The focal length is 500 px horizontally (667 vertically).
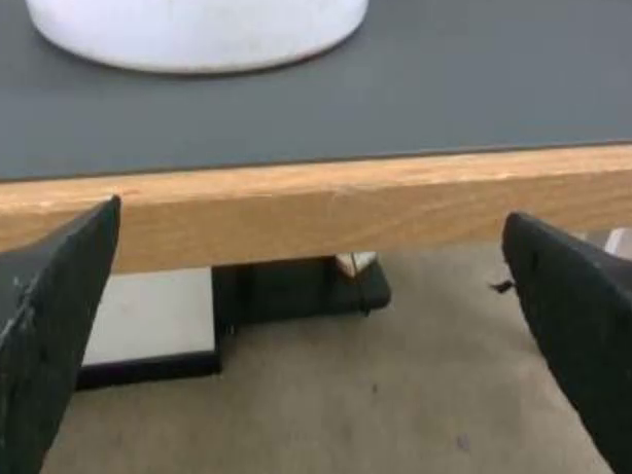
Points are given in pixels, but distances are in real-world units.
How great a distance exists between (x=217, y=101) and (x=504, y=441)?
100.8 centimetres

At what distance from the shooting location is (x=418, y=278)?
1.402m

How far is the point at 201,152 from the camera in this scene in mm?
187

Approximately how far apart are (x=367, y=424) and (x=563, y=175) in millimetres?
899

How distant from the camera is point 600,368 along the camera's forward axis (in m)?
0.099

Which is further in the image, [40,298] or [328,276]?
[328,276]

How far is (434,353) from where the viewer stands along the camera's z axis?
120.7 cm

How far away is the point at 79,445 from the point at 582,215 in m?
0.997

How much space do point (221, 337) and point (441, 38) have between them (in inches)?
37.63

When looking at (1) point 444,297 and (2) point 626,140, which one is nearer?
(2) point 626,140

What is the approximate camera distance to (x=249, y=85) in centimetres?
22.8

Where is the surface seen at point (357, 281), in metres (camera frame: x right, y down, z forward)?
(0.100, 0.083, 1.281)

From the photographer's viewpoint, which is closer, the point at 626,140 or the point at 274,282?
the point at 626,140

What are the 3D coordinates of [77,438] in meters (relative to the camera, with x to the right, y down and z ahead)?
(-0.480, 0.305, 0.973)

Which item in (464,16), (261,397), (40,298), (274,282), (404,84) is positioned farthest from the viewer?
(274,282)

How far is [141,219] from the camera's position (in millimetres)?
172

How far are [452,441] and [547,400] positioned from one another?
0.257m

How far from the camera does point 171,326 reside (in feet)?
3.492

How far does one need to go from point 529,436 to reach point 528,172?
995 millimetres

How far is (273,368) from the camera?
44.46 inches

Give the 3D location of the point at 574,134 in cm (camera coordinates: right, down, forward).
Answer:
(10.8, -3.3, 22.2)

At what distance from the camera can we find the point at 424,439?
3.407 feet

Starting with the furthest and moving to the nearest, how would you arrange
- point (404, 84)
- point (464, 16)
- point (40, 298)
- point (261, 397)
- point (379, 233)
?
point (261, 397) > point (464, 16) > point (404, 84) > point (379, 233) > point (40, 298)
